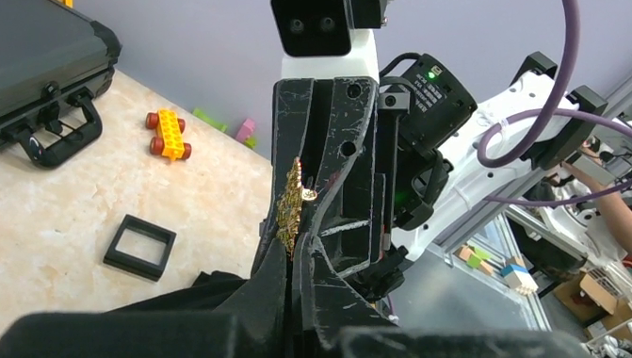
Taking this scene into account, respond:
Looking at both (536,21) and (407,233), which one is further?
(536,21)

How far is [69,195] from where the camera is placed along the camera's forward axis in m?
0.507

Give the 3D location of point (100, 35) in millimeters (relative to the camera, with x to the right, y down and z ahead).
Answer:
(-327, -218, 606)

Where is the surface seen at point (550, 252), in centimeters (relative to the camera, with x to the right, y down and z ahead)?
(82.9, 25.9, 146.1)

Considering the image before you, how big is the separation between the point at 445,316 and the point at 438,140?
0.547 meters

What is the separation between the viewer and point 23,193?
0.472 m

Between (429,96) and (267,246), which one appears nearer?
(267,246)

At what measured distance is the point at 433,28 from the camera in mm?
712

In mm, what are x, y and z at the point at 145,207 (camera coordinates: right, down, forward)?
(-240, 40, 561)

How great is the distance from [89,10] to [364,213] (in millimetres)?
811

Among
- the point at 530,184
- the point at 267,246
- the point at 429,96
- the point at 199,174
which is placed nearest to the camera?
the point at 267,246

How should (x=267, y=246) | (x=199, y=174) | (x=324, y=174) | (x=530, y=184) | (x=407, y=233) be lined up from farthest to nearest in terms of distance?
(x=530, y=184), (x=199, y=174), (x=407, y=233), (x=324, y=174), (x=267, y=246)

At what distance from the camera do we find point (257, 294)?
0.298ft

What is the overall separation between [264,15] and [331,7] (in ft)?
1.893

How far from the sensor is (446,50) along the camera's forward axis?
0.728 metres

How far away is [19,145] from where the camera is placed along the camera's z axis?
51.8 centimetres

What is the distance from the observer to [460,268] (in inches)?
35.93

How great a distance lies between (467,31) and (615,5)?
220 mm

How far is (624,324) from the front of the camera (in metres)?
2.566

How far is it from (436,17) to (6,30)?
635 mm

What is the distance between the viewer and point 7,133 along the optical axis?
469mm

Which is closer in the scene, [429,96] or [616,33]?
[429,96]

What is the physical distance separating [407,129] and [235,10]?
1.867ft
